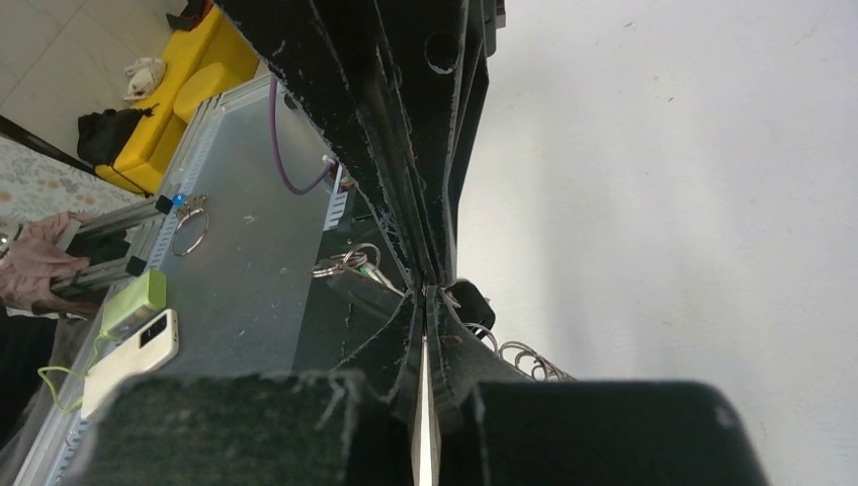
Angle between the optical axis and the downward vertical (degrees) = 41°
